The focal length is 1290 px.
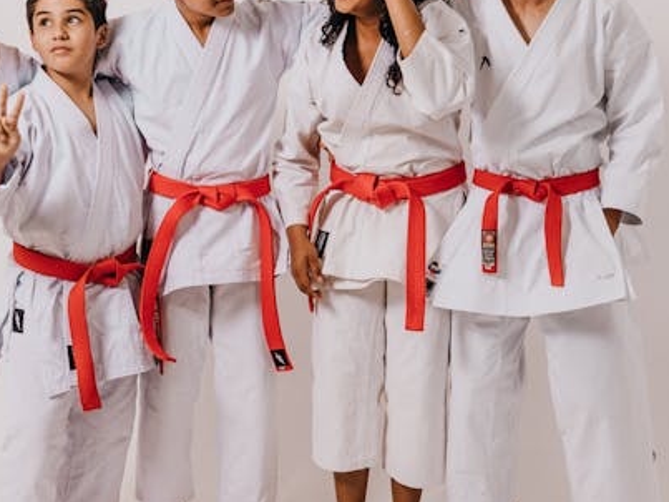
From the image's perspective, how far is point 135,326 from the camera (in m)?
3.04

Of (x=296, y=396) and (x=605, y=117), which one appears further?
(x=296, y=396)

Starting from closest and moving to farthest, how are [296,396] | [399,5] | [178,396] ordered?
1. [399,5]
2. [178,396]
3. [296,396]

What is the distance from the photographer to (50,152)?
2890 mm

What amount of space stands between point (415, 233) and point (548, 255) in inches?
11.9

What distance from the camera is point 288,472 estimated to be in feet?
12.4

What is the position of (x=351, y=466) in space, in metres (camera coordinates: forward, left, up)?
(3.11, -0.04, -0.52)

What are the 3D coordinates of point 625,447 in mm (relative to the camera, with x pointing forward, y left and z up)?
(2979, -671, -455)

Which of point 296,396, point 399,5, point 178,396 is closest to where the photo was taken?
point 399,5

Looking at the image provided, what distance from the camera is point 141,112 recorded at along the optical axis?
9.98ft

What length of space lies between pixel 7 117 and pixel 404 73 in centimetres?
84

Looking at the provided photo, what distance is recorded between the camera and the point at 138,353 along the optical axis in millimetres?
3028

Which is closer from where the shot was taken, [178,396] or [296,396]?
[178,396]

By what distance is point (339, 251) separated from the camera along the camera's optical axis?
9.81ft

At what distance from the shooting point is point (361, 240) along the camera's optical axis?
117 inches

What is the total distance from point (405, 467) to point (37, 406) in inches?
34.3

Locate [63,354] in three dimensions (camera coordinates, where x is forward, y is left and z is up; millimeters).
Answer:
(2957, 619, -237)

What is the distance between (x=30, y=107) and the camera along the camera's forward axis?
2905mm

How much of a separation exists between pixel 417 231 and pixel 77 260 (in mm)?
785

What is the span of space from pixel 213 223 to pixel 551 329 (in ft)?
2.72

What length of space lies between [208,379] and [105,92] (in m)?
1.35

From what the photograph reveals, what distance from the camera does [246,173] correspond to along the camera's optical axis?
10.1ft

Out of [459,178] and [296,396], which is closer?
[459,178]
